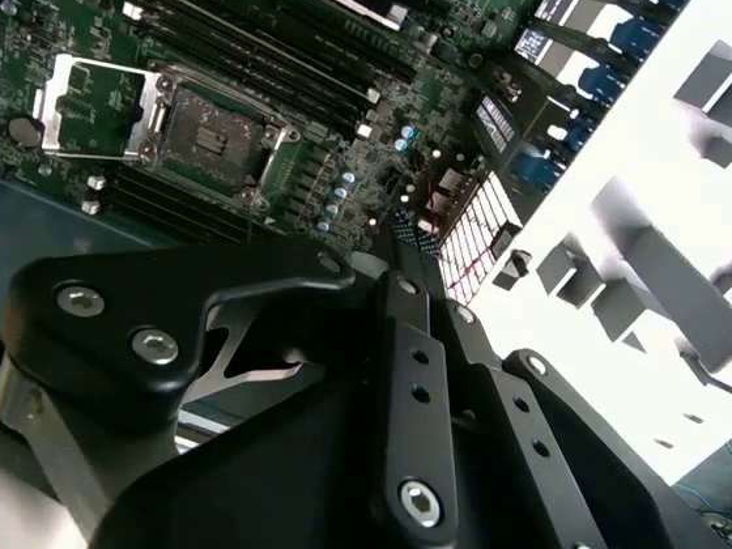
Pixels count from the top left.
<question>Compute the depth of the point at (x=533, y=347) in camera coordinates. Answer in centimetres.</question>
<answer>45.0 centimetres</answer>
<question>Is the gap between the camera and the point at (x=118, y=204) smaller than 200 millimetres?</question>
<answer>no</answer>
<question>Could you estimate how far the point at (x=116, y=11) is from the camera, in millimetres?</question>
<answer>308 millimetres</answer>
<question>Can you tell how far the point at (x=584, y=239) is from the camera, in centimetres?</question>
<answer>39.2 centimetres</answer>
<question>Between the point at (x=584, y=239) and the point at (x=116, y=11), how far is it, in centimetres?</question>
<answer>35.0 centimetres</answer>
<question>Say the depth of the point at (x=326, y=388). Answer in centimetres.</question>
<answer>8.5 centimetres</answer>
